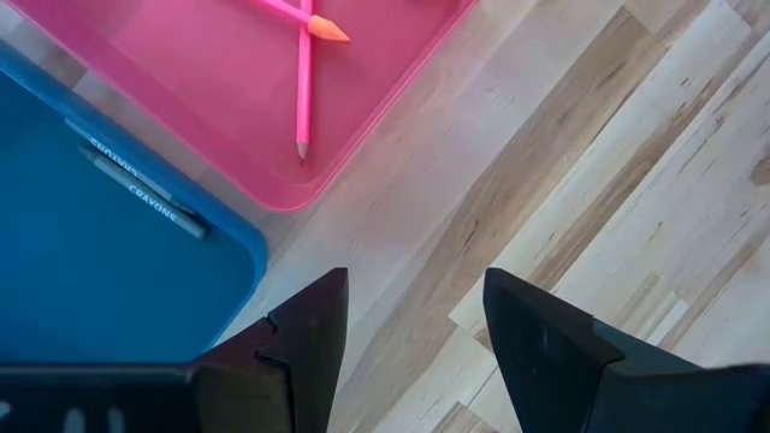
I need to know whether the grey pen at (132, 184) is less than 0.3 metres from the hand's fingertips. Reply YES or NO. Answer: YES.
